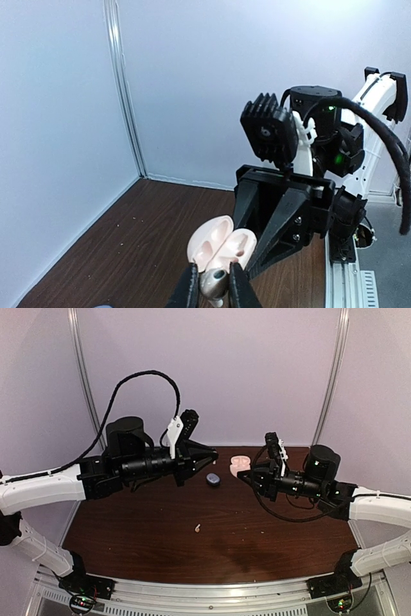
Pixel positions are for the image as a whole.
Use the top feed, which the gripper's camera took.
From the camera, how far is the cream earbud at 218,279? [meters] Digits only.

0.083

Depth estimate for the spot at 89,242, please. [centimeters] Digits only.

56.0

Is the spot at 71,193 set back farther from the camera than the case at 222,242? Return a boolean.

True

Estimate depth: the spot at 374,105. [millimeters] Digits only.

291

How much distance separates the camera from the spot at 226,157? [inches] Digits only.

29.8

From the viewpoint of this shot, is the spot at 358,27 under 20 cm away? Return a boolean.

False

